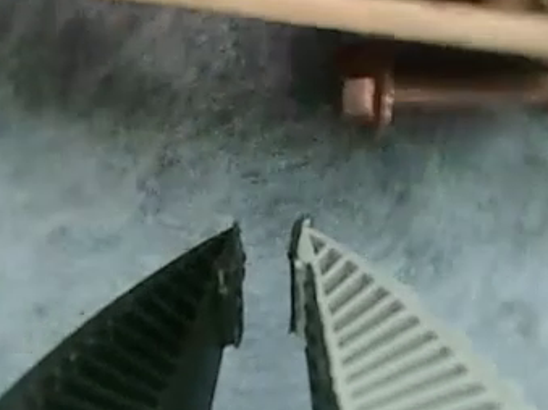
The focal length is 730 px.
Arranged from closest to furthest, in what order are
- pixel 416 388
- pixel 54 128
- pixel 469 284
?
pixel 416 388
pixel 54 128
pixel 469 284

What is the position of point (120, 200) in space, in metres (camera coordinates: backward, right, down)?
(-0.164, -0.034, -0.001)

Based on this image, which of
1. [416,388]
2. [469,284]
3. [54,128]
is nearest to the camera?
[416,388]

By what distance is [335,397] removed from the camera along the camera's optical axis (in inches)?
3.85

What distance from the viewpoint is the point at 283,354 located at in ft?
0.584

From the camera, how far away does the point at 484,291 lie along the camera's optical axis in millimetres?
180

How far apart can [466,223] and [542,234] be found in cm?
1.9

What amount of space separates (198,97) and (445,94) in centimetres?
5.6

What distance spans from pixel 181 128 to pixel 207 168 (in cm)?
1.1

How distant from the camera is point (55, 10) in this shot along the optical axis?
0.498 feet

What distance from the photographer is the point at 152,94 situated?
0.520ft

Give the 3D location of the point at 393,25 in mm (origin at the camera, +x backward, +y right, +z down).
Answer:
(-113, 19, -28)

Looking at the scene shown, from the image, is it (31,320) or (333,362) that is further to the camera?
(31,320)

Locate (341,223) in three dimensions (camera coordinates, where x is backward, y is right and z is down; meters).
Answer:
(-0.172, 0.016, 0.004)

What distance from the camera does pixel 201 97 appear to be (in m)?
0.160

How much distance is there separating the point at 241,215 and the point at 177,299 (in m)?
0.053

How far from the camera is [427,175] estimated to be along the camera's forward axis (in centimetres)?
17.1

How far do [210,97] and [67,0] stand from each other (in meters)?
0.037

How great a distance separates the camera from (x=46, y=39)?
153 millimetres

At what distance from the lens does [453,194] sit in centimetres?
17.3

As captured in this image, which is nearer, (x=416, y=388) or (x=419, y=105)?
(x=416, y=388)

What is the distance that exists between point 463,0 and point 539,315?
0.259ft
